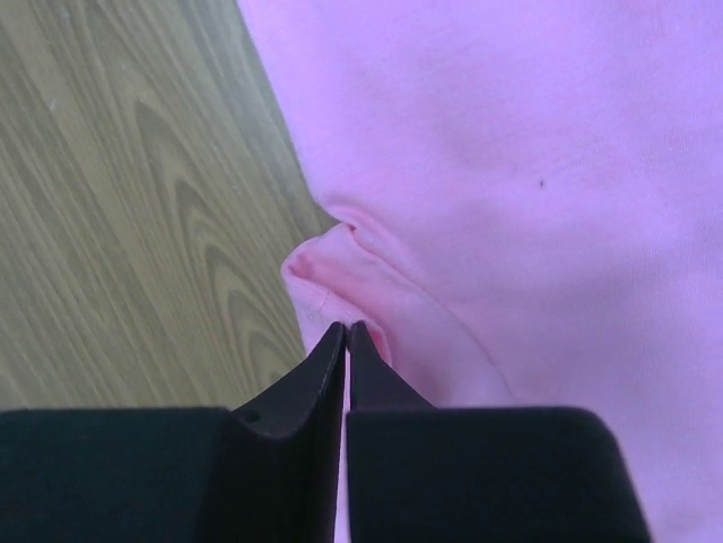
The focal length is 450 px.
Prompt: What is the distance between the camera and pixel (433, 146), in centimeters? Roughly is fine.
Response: 15 centimeters.

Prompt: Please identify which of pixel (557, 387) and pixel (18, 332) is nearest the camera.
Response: Pixel (557, 387).

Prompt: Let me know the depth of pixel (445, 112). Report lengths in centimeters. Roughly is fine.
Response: 15 centimeters.

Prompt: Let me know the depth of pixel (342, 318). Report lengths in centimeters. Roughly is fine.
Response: 17 centimeters.

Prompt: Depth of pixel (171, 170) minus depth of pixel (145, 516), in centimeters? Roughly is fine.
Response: 15 centimeters.

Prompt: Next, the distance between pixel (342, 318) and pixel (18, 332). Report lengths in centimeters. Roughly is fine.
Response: 19 centimeters.

